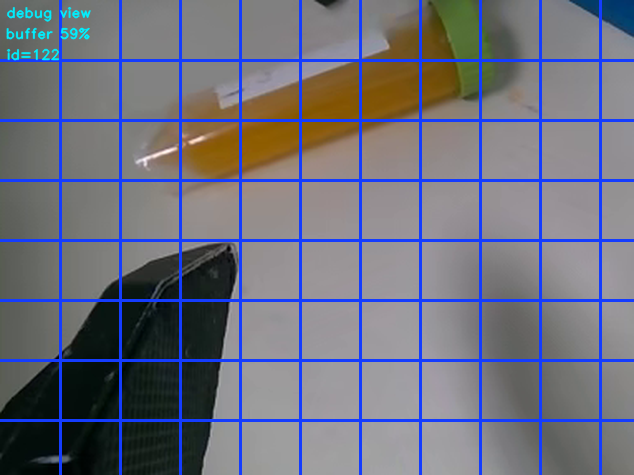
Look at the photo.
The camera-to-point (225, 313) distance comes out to 3.9 inches.
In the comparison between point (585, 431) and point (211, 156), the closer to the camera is point (585, 431).
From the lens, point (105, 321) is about 2.9 inches away.
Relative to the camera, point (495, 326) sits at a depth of 7.0 inches.
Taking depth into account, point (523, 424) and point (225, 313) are 3.9 inches apart.
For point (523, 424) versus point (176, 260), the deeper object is point (523, 424).
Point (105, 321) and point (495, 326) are 5.1 inches apart.
